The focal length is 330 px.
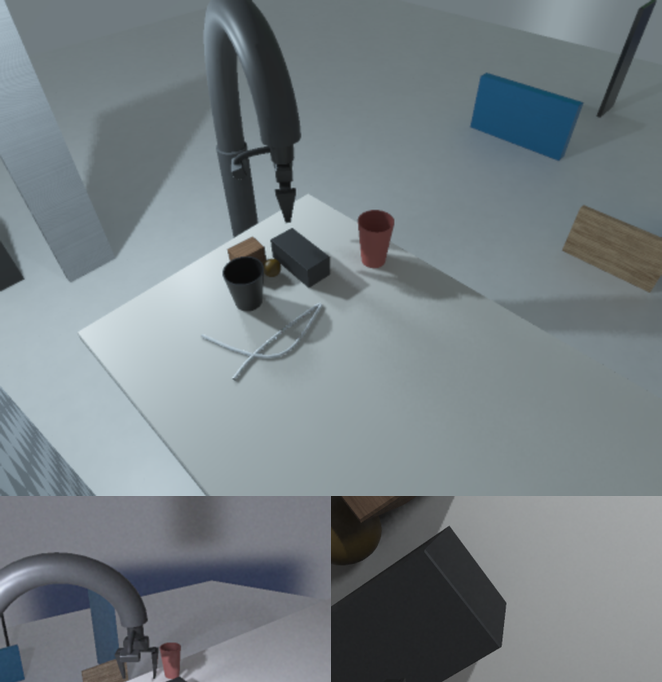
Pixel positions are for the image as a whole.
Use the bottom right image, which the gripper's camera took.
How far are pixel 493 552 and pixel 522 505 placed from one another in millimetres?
34

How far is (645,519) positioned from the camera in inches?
7.53

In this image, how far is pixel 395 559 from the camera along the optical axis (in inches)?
8.37

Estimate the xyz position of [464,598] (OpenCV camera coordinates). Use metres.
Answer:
(-0.015, 0.004, 0.161)

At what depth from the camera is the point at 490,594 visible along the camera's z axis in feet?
0.655

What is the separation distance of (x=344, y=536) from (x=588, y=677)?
17.8 centimetres

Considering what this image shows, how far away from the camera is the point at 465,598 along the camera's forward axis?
6.41 inches

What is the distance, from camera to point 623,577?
206mm

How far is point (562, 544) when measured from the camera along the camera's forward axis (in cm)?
20.1

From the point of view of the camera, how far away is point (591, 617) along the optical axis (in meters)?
0.218

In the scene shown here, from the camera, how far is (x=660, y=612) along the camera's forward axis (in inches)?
8.39

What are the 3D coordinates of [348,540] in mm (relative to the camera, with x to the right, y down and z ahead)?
(-73, -24, 172)
